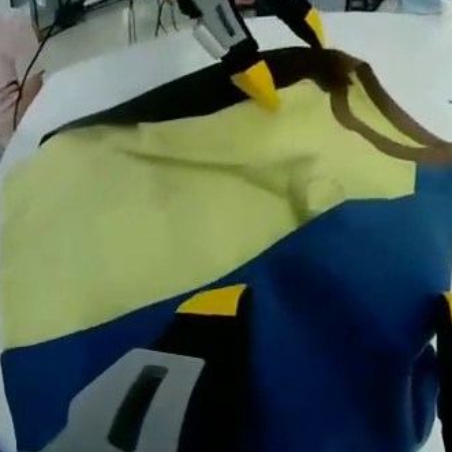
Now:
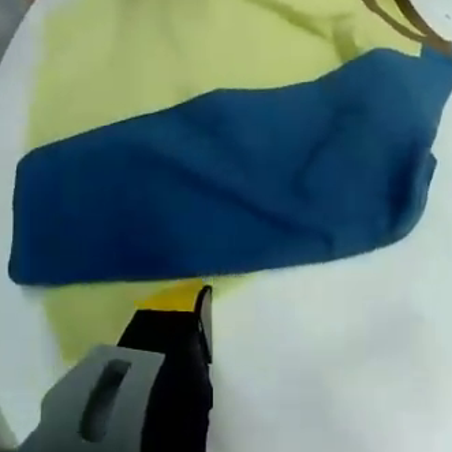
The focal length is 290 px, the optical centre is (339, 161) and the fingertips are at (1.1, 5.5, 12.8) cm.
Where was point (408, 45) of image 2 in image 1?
[397, 174]
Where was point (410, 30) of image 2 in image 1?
[400, 144]
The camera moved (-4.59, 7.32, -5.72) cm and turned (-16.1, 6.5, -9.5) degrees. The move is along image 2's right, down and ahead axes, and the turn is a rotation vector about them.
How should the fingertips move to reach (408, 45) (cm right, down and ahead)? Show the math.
In image 1: (397, 174)
Lens distortion: too large to triangulate
Estimated depth ≈ 27.0 cm
Right of the camera ≈ 7.0 cm
Down from the camera ≈ -11.7 cm
Offset = (right, down, depth) - fingertips = (7.0, -11.7, 27.0) - (1.1, 5.5, 12.8) = (5.9, -17.2, 14.2) cm
Is that point where the fingertips would close? no
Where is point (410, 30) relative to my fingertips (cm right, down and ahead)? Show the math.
In image 1: (400, 144)
Lens distortion: too large to triangulate
Estimated depth ≈ 29.3 cm
Right of the camera ≈ 7.9 cm
Down from the camera ≈ -14.6 cm
Offset = (right, down, depth) - fingertips = (7.9, -14.6, 29.3) - (1.1, 5.5, 12.8) = (6.8, -20.1, 16.5) cm
Is that point where the fingertips would close? no
